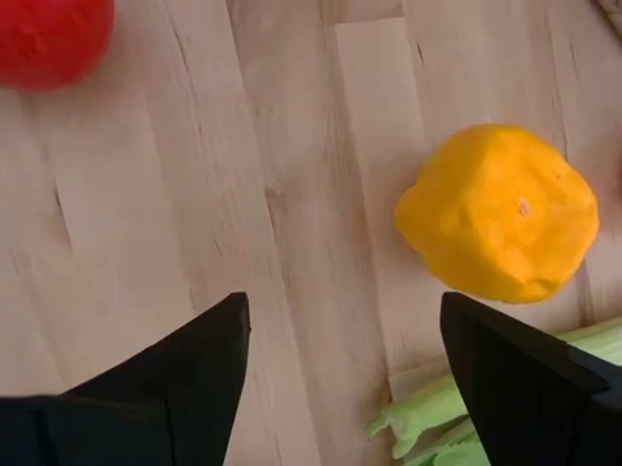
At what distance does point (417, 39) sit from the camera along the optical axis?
23.0 centimetres

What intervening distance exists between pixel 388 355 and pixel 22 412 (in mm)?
213

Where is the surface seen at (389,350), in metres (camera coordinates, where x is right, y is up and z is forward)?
(0.043, -0.064, 0.230)

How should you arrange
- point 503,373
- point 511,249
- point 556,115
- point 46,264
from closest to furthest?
1. point 503,373
2. point 511,249
3. point 46,264
4. point 556,115

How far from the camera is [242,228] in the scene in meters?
0.211

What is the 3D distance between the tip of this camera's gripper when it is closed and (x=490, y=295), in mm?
87

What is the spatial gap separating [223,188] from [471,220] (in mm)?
116

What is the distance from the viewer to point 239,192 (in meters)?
0.210

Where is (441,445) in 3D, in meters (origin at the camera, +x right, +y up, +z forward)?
(0.068, -0.111, 0.217)

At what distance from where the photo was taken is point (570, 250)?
16.6 centimetres

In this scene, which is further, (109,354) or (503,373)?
(109,354)

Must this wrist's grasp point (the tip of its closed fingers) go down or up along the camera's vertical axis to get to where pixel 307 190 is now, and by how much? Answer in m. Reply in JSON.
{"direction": "up", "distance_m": 0.041}

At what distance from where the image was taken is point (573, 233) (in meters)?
0.167

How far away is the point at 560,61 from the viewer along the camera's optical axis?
0.820ft

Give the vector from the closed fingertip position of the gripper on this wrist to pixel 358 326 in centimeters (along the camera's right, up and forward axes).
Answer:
(1.4, -3.1, 11.7)

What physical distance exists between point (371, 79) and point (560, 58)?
0.122 meters

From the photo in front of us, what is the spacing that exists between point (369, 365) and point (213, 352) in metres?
0.169

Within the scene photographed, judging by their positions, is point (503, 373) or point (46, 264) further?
point (46, 264)

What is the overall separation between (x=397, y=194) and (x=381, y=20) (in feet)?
0.307

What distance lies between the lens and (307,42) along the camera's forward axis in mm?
216

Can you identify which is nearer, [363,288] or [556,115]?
[363,288]

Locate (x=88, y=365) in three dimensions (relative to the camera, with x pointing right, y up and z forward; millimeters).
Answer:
(-104, -62, 197)

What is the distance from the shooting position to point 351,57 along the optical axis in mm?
221

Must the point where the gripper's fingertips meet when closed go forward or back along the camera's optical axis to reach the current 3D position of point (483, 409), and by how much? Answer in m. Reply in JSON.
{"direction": "back", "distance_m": 0.024}

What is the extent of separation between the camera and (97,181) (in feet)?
0.643

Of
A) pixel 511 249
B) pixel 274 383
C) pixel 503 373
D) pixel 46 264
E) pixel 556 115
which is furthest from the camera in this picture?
pixel 556 115

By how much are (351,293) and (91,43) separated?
161 millimetres
